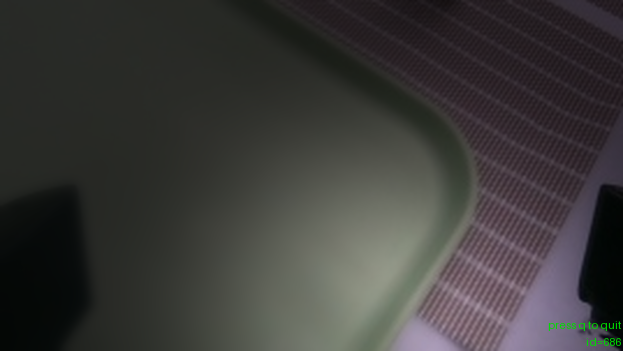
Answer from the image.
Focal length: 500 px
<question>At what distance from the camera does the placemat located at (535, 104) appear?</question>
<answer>About 20.0 centimetres.</answer>
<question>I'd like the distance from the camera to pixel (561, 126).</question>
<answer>About 19.7 centimetres.</answer>
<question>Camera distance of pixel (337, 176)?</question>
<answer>About 17.4 centimetres.</answer>
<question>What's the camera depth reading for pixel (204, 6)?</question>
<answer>About 19.9 centimetres.</answer>
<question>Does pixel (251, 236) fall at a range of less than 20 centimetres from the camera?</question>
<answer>Yep.</answer>
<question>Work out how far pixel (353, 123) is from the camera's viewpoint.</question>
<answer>About 18.3 centimetres.</answer>
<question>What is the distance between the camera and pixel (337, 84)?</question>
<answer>About 18.9 centimetres.</answer>
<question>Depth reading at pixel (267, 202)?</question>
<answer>About 16.8 centimetres.</answer>
